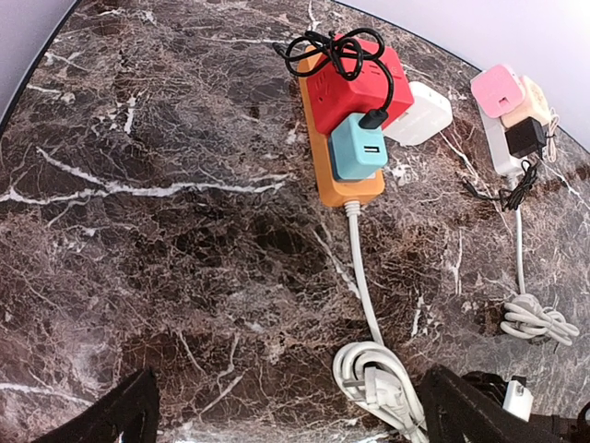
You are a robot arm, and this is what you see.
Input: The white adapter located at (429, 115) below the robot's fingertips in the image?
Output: No.
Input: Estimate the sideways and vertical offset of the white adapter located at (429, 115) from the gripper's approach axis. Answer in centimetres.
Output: Move 12.0 cm right and 7.2 cm up.
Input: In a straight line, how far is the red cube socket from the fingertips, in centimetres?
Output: Distance is 19.0 cm.
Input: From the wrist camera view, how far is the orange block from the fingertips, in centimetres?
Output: Approximately 17.9 cm.
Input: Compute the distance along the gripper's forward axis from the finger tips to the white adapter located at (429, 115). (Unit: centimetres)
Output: About 20.0 cm.
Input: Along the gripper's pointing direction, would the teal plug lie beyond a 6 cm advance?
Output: yes
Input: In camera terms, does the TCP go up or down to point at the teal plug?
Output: Go up to aim at the teal plug.
